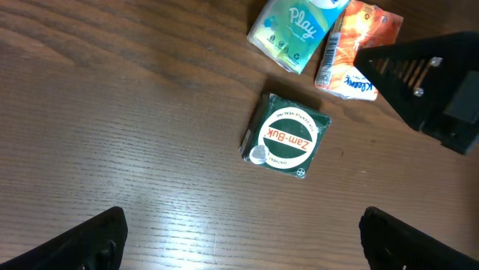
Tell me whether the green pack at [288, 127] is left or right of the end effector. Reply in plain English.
Compared with the jaws, the green pack at [288, 127] is off to the right.
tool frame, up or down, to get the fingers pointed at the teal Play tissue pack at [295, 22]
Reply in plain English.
For pointing at the teal Play tissue pack at [295, 22], the required vertical shift in the end effector's frame is up.
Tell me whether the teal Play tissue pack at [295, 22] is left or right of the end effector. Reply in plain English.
Compared with the jaws, the teal Play tissue pack at [295, 22] is off to the right.
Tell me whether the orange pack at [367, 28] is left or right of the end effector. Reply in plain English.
Compared with the jaws, the orange pack at [367, 28] is off to the right.
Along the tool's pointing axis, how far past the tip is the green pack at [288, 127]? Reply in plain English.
The forward offset of the green pack at [288, 127] from the gripper's fingertips along the gripper's pointing direction is 11.7 cm.
